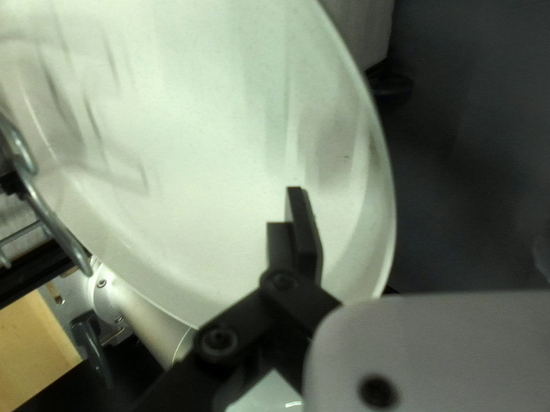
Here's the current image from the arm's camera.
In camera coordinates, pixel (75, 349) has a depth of 401 mm.
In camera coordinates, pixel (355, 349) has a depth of 75 mm.
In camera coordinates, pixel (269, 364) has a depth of 110 mm.
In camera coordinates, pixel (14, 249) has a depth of 319 mm.
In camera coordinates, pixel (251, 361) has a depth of 103 mm.
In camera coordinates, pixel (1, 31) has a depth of 228 mm.
